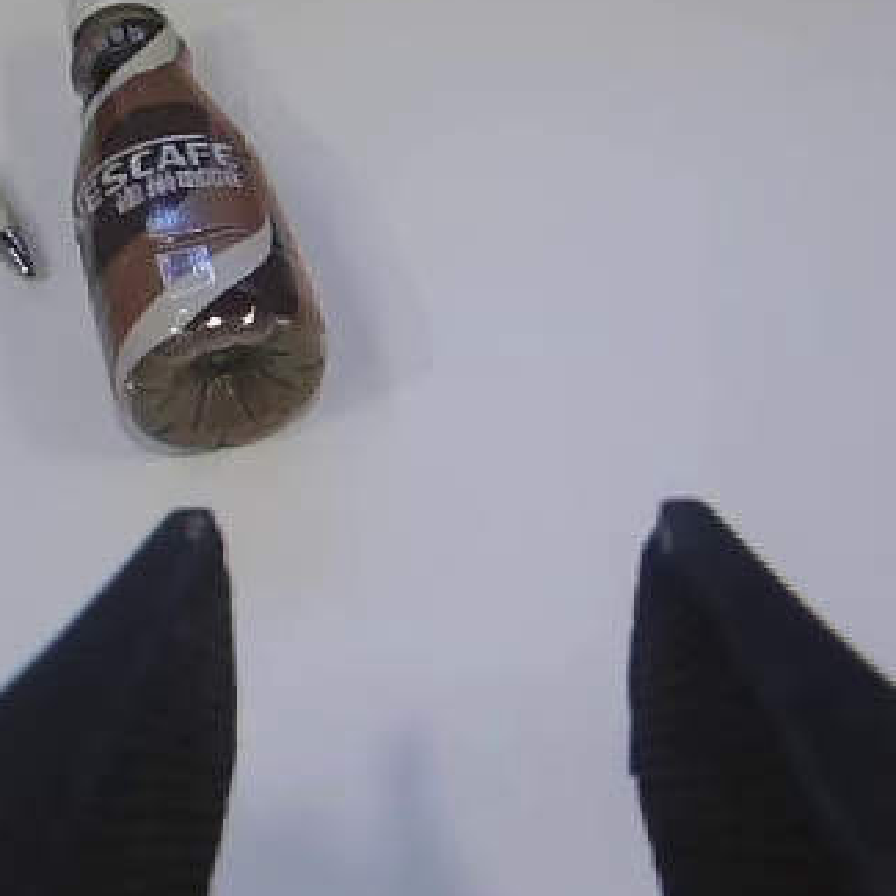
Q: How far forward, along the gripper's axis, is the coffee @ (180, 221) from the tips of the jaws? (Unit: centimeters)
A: Approximately 23.1 centimeters
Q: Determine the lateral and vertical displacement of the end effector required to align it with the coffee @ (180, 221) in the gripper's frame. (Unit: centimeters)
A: Left by 6.1 centimeters, down by 6.5 centimeters
